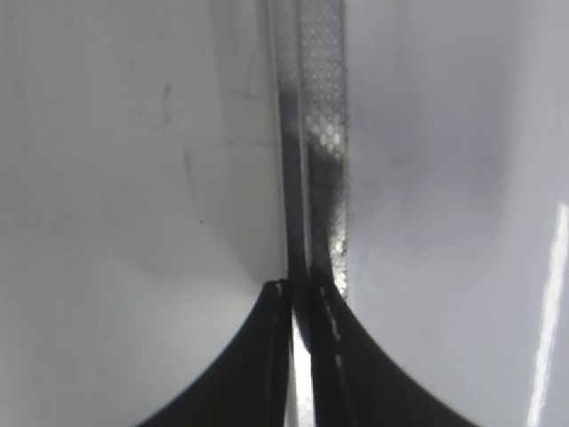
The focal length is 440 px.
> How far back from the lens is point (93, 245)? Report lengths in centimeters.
About 11.5 cm.
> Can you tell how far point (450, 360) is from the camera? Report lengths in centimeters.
About 13.1 cm.
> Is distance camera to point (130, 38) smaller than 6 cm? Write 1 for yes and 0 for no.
0
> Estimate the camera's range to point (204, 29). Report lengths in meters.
About 0.098 m.
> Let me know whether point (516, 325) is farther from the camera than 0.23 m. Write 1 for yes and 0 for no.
0
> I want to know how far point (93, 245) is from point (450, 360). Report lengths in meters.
About 0.106 m.
